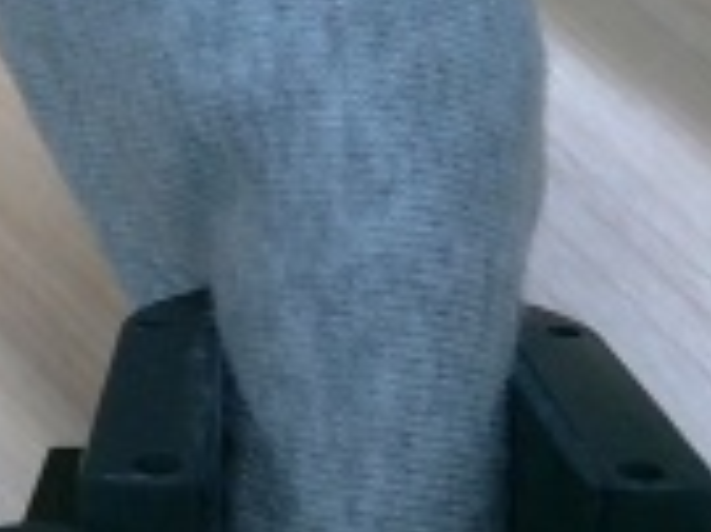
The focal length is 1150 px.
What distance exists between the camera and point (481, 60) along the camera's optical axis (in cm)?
9.0

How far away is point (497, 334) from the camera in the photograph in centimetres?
9.0

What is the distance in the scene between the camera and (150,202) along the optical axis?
0.09 metres

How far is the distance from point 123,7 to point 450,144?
1.06 inches

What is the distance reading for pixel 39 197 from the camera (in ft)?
0.46

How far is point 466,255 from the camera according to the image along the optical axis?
3.45 inches

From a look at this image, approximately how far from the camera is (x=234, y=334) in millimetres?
89

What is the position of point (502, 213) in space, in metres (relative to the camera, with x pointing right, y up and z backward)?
(0.011, 0.004, -0.091)

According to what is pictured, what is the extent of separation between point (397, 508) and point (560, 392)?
0.01 meters

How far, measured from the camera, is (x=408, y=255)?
86mm

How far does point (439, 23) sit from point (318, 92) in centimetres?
1.1

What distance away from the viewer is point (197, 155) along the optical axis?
8.9cm

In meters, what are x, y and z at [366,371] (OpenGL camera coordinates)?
(0.001, -0.008, -0.085)

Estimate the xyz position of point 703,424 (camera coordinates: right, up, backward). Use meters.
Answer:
(0.040, -0.018, -0.134)

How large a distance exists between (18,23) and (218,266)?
0.088ft

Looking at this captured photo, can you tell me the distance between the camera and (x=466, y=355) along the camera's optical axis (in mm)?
88

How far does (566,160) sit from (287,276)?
0.07 meters

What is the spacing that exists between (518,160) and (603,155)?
0.06 meters
